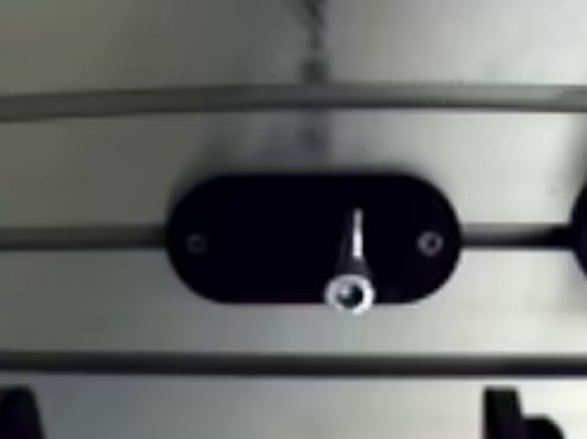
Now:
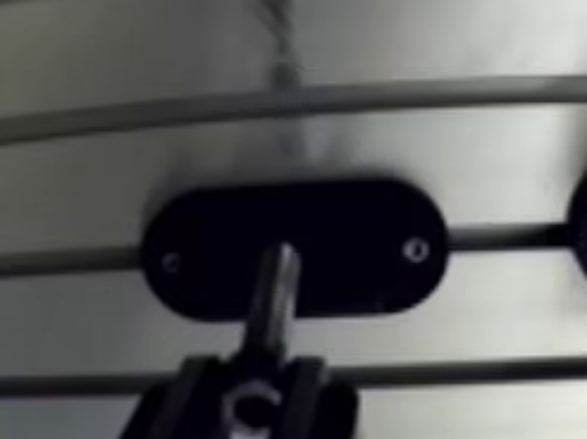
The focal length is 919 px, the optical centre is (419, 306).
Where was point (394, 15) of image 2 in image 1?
[422, 21]
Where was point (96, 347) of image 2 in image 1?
[110, 324]
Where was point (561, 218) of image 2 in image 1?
[566, 220]
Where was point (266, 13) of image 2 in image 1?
[303, 11]
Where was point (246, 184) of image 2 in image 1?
[271, 173]
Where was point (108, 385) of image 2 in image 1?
[118, 364]
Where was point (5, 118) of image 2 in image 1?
[41, 96]
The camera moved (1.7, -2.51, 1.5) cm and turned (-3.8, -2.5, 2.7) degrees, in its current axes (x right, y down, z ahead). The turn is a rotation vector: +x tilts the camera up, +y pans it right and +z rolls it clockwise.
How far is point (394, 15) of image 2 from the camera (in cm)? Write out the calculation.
Match in image 1: (422, 21)
Lens distortion: too large to triangulate
Depth by eye ≈ 28.1 cm
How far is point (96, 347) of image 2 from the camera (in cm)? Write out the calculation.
Match in image 1: (110, 324)
Lens distortion: too large to triangulate
Depth by eye ≈ 32.5 cm
